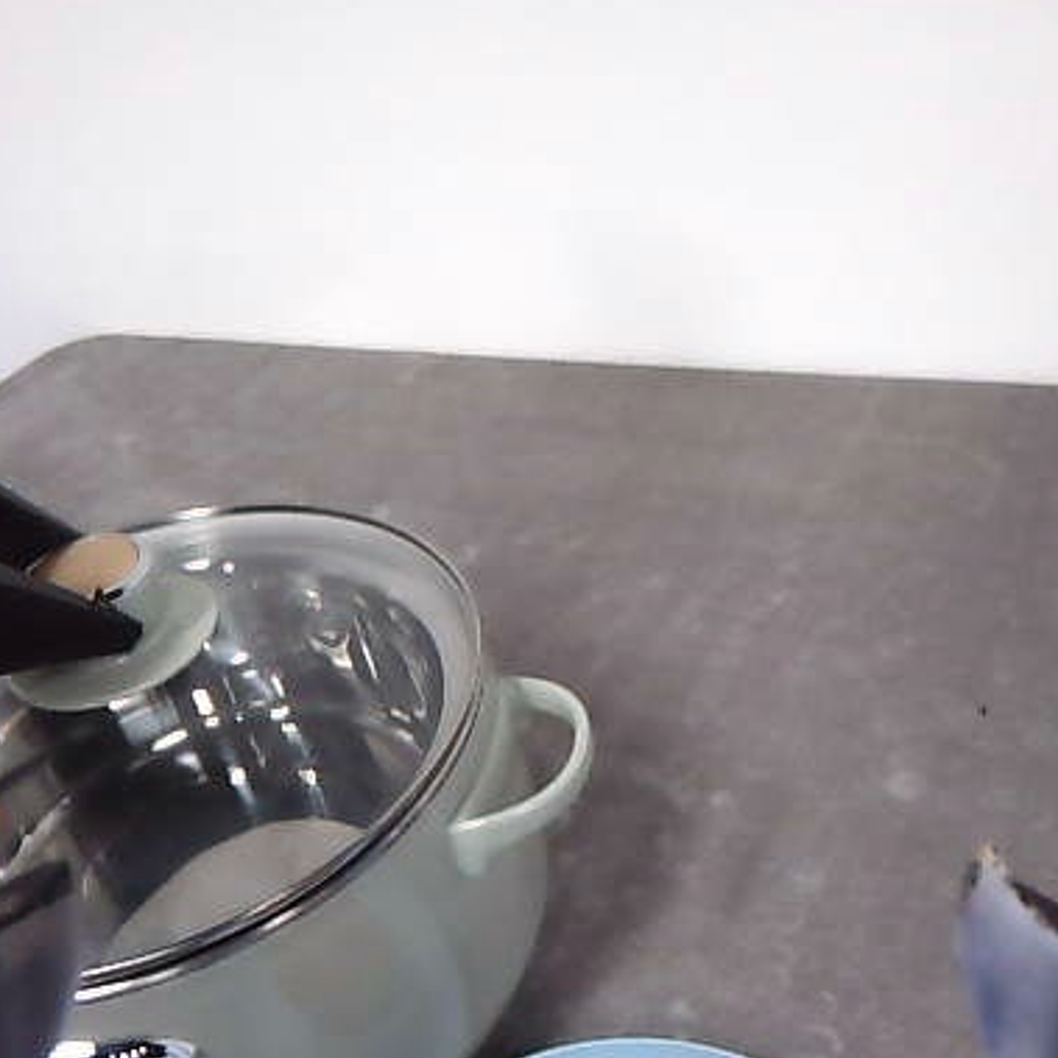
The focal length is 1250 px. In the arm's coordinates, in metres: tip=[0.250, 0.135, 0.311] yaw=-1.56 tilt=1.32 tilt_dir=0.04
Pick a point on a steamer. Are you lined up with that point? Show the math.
Steamer: at (367, 1023)
Going straight down, the gripper lands: below the image
Offset right in the image ≈ -0.074 m
Offset up in the image ≈ 0.156 m
Image right, in the arm's axes = (cos(yaw), sin(yaw)) = (cos(-1.56), sin(-1.56)) = (0.011, -1.000)
Image up, in the arm's axes = (-sin(yaw), cos(yaw)) = (1.000, 0.011)
Move = offset right × image right + offset up × image up = -0.074 × (0.011, -1.000) + 0.156 × (1.000, 0.011) = (0.155, 0.076) m
New position = tip + move = (0.250, 0.135) + (0.155, 0.076) = (0.405, 0.211) m
Distance to move = √(0.155² + 0.076²) = 0.173 m
Lined up (within 0.02 m)? 0.173 ≥ 0.02, so no
